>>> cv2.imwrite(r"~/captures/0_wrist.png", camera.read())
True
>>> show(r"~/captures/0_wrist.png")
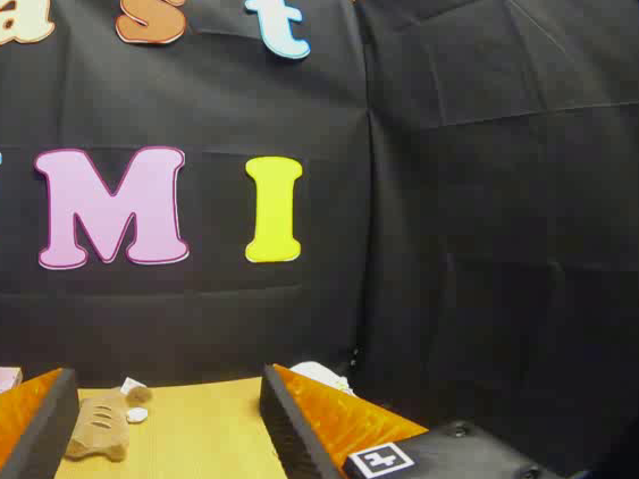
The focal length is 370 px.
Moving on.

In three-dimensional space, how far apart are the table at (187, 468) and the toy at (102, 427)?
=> About 6.4 inches, straight-line.
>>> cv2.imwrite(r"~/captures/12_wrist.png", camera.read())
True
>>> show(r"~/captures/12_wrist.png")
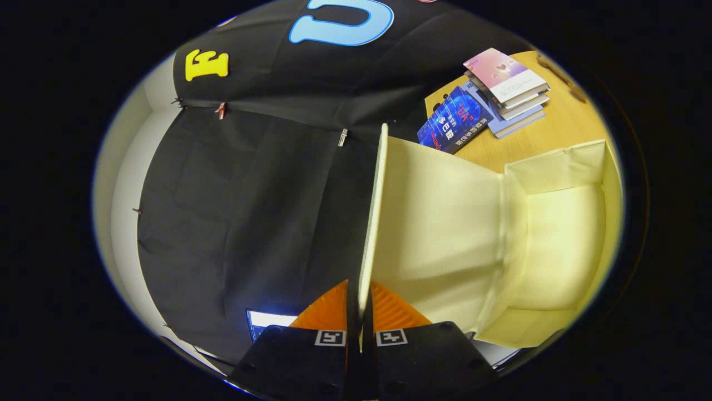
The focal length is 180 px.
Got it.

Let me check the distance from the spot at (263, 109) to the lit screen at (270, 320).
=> Somewhere around 43.2 inches.
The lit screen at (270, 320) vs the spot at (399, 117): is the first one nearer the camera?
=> Yes.
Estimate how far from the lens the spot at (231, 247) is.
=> 24.6 inches.
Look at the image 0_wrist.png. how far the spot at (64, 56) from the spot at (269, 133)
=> 22.2 inches
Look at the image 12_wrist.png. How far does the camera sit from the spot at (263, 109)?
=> Somewhere near 27.4 inches.
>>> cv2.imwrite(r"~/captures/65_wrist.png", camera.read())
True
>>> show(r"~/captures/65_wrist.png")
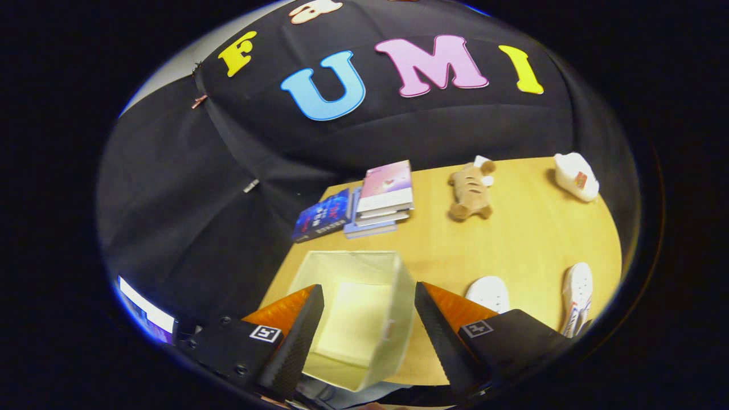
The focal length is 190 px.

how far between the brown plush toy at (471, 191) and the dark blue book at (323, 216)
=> ~18.9 inches
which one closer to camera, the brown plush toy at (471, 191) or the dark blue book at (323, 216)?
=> The brown plush toy is the nearer one.
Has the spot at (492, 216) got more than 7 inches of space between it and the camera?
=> Yes.
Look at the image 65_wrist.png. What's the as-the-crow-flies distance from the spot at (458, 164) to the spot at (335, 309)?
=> Close to 29.3 inches.
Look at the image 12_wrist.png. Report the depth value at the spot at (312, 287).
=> About 29.0 inches from the camera.
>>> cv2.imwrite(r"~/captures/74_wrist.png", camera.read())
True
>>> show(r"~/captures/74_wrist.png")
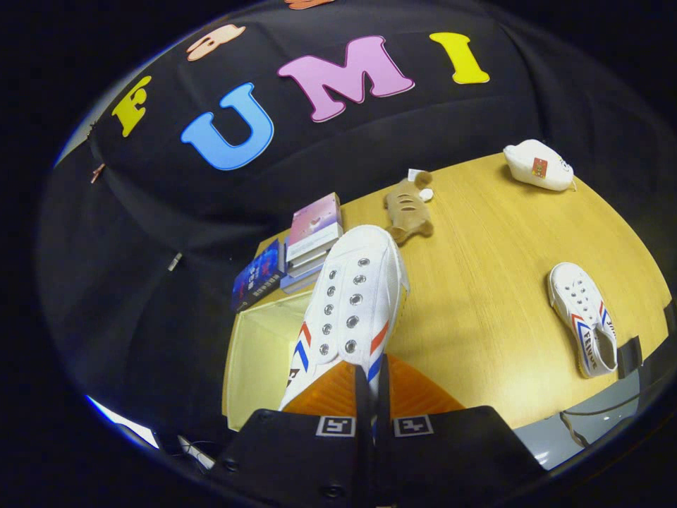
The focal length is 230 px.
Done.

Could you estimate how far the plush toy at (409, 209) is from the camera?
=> It's 20.7 inches away.
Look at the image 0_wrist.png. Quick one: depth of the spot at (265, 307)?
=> Its depth is about 37.2 inches.
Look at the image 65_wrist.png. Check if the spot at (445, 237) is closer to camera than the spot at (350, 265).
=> No.
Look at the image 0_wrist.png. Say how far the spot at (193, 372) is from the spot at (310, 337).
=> Roughly 13.6 inches in a straight line.
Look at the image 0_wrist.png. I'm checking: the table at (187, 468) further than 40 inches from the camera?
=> No.
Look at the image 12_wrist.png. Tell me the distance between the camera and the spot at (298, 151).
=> I'd estimate 30.7 inches.
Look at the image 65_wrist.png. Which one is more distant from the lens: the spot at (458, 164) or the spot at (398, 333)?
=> Farther: the spot at (458, 164)
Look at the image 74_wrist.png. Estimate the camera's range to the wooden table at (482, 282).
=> Somewhere near 14.5 inches.
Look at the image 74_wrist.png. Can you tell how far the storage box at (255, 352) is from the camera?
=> Depth: 14.5 inches.
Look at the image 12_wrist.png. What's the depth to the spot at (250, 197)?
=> About 27.0 inches from the camera.
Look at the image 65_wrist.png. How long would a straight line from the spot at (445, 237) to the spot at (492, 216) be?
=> Just about 6.1 inches.
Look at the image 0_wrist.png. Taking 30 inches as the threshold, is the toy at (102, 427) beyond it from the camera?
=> No.
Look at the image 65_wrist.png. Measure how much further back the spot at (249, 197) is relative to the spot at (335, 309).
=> It's 19.3 inches deeper.
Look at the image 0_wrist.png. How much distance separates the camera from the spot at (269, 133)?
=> I'd say 36.2 inches.
